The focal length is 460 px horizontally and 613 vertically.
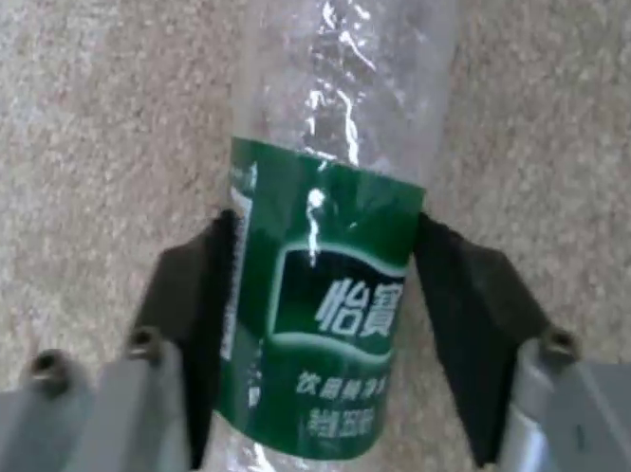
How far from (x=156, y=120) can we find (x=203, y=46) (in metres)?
0.03

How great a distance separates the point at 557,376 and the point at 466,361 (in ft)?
0.08

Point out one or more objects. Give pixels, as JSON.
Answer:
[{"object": "clear bottle", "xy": [333, 222]}]

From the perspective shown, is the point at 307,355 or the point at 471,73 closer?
the point at 307,355

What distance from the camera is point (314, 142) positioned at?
0.386ft

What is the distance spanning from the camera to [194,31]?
173 millimetres

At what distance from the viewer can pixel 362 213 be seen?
11.5cm

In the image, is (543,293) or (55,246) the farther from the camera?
(55,246)

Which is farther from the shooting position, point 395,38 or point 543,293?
point 543,293

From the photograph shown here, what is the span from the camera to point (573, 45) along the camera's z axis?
153 millimetres

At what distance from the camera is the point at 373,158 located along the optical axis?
0.387ft

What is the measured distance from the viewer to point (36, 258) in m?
0.19

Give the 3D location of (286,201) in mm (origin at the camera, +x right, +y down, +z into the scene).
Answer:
(-8, -6, 115)

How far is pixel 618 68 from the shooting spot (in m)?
0.15

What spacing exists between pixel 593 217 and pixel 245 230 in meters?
0.11

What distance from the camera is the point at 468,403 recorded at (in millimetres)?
105

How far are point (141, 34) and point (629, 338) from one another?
190 mm

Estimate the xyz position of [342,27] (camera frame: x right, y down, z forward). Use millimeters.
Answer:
(6, -39, 116)
